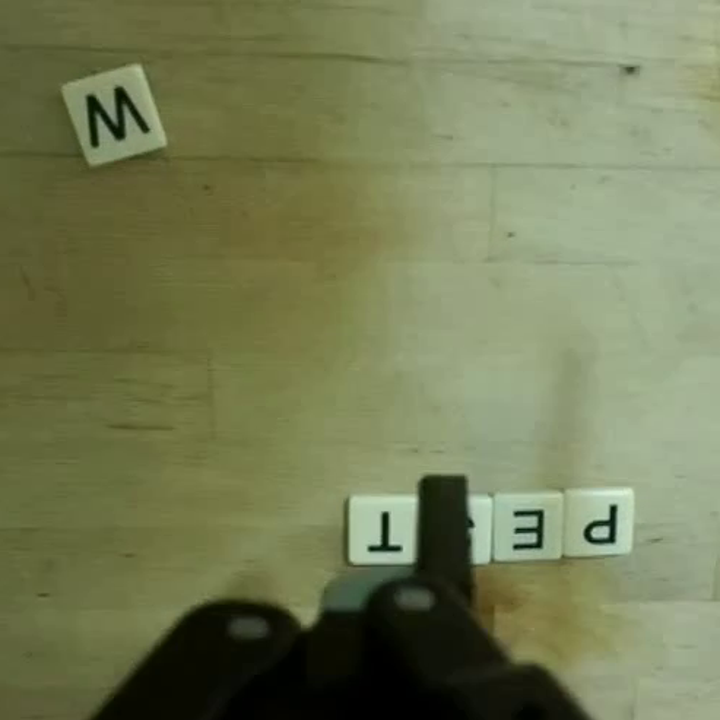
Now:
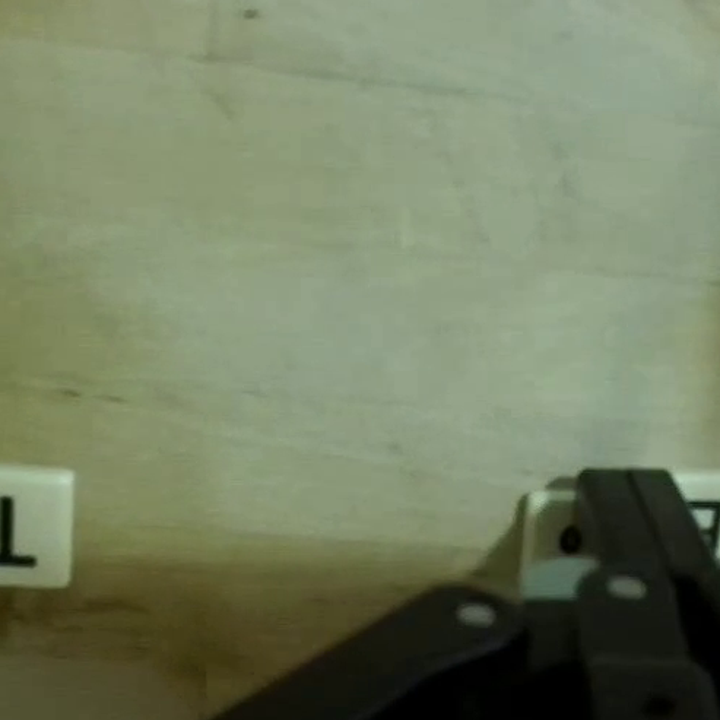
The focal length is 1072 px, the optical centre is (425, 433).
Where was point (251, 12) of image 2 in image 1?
[511, 233]
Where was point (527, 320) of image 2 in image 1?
[675, 387]
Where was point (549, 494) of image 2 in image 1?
[696, 490]
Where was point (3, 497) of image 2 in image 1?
[383, 512]
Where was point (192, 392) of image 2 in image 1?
[482, 444]
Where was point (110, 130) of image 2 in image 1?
[436, 304]
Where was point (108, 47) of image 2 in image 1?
[435, 260]
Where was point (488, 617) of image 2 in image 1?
on the gripper
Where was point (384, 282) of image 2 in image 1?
[590, 372]
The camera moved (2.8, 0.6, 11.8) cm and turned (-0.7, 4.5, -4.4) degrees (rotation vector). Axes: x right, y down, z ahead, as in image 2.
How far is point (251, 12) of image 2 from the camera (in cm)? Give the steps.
In image 1: (511, 233)
Lens distortion: small
Corrected for the turn = (511, 233) rotated by (0.7, -4.5, 4.4) degrees = (442, 224)
Shift in y = 224 - 12 = 212 px
Pixels from centre = 224 - 433 = -209 px
Depth = (focal length × move down - pixels from centre × move ahead) / shift = (1072 × 0.6 - (-209) × 11.8) / 212 = (643.2 - (-2466.2)) / 212 = 3109.4 / 212 = 14.7 cm
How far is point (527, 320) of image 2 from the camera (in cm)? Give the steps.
In image 1: (675, 387)
Lens distortion: small
Corrected for the turn = (675, 387) rotated by (0.7, -4.5, 4.4) degrees = (591, 391)
Shift in y = 391 - 320 = 71 px
Pixels from centre = 391 - 433 = -42 px
Depth = (focal length × move down - pixels from centre × move ahead) / shift = (1072 × 0.6 - (-42) × 11.8) / 71 = (643.2 - (-495.6)) / 71 = 1138.8 / 71 = 16.0 cm
